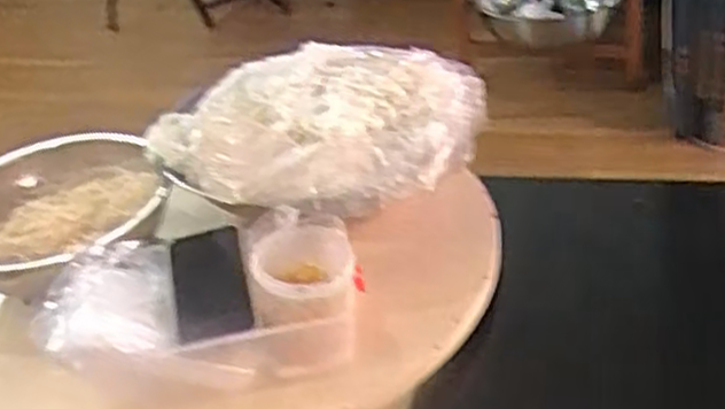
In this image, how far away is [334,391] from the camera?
0.825 metres

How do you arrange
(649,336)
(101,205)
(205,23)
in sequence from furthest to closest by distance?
(205,23), (649,336), (101,205)

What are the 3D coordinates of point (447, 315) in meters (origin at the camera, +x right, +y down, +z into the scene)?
(0.086, 0.110, 0.883)

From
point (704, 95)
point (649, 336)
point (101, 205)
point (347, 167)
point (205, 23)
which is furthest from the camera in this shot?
point (205, 23)

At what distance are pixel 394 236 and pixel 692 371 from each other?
1.402ft

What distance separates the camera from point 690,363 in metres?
1.078

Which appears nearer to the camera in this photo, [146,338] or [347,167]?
[146,338]

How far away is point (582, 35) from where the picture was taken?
2242 mm

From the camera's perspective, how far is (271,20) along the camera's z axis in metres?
2.785

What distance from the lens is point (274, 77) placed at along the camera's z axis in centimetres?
94.0

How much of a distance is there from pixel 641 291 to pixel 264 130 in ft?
1.731

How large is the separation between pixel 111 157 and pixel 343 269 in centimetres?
34.2

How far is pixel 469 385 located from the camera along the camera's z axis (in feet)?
4.208

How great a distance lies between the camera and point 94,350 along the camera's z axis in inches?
31.09

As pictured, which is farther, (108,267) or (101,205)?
(101,205)

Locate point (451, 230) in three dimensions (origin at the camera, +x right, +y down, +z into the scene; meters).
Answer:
(0.097, 0.028, 0.949)

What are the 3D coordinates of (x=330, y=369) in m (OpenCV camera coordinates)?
(-0.028, 0.154, 0.849)

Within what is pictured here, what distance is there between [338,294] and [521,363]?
1.655 feet

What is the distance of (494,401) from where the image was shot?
126.6 cm

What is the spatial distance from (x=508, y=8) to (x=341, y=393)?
1.562 metres

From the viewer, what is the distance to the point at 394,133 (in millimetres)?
928

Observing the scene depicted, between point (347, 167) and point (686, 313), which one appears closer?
point (347, 167)

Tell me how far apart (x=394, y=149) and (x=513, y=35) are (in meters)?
1.418
